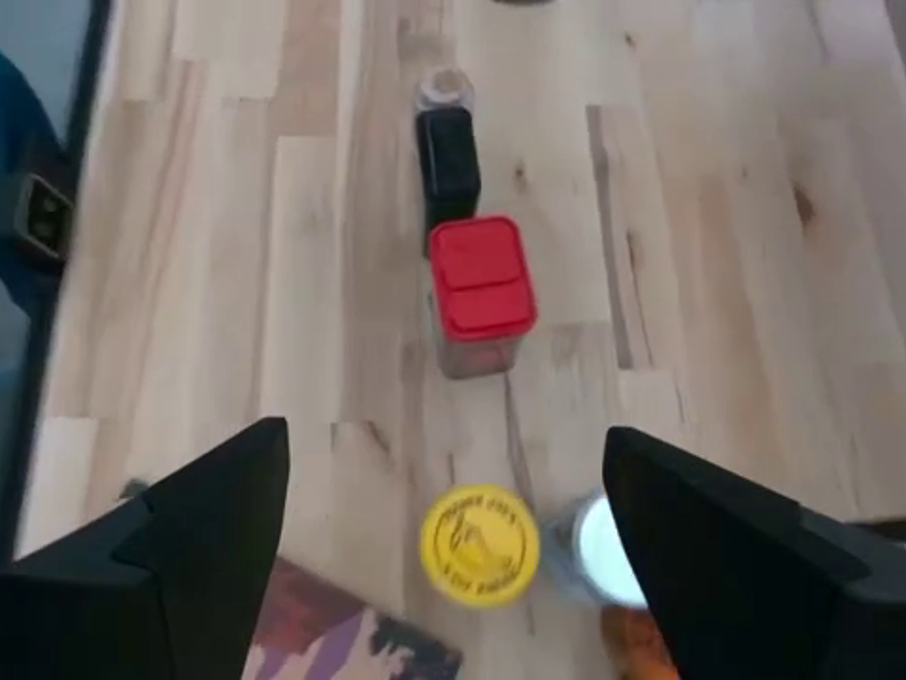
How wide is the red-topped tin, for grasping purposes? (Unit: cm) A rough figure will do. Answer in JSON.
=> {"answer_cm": 5}
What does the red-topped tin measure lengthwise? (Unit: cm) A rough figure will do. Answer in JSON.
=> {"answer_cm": 9}
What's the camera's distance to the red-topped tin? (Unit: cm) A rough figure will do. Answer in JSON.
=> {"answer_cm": 31}
